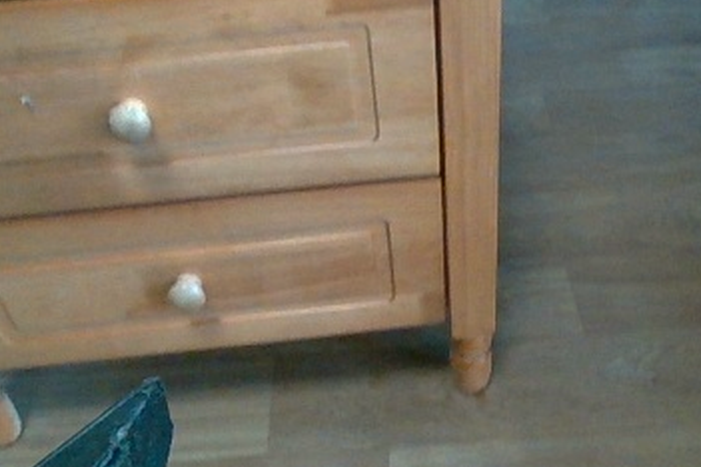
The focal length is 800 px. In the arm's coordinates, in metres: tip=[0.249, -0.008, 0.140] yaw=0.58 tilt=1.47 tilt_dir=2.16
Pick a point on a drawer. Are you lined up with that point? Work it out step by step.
Drawer: at (132, 102)
Going straight down, the gripper lands: below the picture
Gap right in the picture ≈ -0.186 m
Gap up in the picture ≈ 0.349 m
Picture right, in the arm's axes = (cos(yaw), sin(yaw)) = (cos(0.58), sin(0.58)) = (0.836, 0.548)
Picture up, in the arm's axes = (-sin(yaw), cos(yaw)) = (-0.548, 0.836)
Move = gap right × picture right + gap up × picture up = -0.186 × (0.836, 0.548) + 0.349 × (-0.548, 0.836) = (-0.347, 0.190) m
New position = tip + move = (0.249, -0.008) + (-0.347, 0.190) = (-0.098, 0.182) m
Distance to move = √((-0.347)² + 0.190²) = 0.396 m
Lined up (within 0.02 m)? 0.396 ≥ 0.02, so no
